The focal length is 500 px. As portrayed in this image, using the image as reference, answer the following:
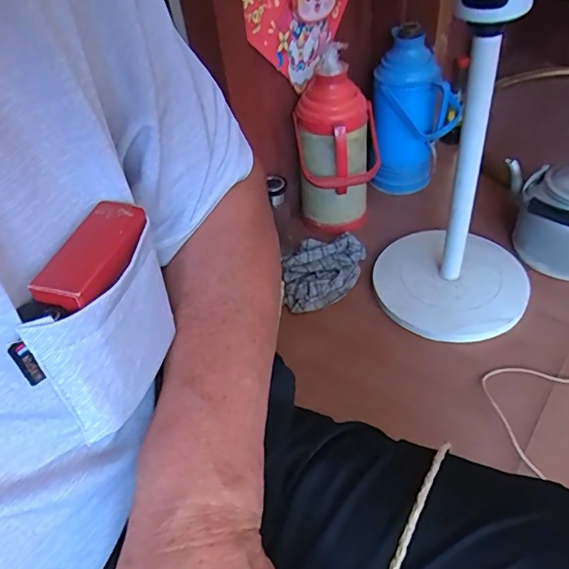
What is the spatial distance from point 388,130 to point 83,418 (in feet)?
3.461

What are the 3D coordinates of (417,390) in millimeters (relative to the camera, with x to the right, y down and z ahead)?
(229, 183, 862)

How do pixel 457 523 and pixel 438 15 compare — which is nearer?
pixel 457 523

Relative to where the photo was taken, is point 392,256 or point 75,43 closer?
point 75,43

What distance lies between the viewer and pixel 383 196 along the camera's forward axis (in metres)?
1.268

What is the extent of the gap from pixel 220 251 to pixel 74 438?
0.439ft

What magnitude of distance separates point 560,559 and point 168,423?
205mm

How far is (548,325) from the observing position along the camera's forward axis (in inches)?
36.46

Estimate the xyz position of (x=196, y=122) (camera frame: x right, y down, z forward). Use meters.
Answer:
(-0.051, -0.093, 0.286)

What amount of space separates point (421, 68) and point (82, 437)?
0.997 metres

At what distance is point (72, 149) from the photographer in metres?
0.211

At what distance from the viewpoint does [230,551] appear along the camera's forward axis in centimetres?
21.3

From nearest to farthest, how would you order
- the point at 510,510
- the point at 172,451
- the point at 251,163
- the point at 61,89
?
the point at 61,89
the point at 172,451
the point at 510,510
the point at 251,163

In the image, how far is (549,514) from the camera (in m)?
0.272

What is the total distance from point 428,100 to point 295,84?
289 millimetres

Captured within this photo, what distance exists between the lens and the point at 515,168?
105.3cm

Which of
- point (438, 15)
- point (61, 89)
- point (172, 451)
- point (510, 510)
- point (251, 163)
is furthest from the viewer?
point (438, 15)

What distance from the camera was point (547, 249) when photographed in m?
0.986

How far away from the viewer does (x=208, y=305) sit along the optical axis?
0.289 metres

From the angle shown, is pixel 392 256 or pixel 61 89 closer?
pixel 61 89

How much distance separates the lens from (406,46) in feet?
3.241

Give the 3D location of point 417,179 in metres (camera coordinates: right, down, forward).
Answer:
(0.327, -0.260, 1.231)

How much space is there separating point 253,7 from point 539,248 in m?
0.702
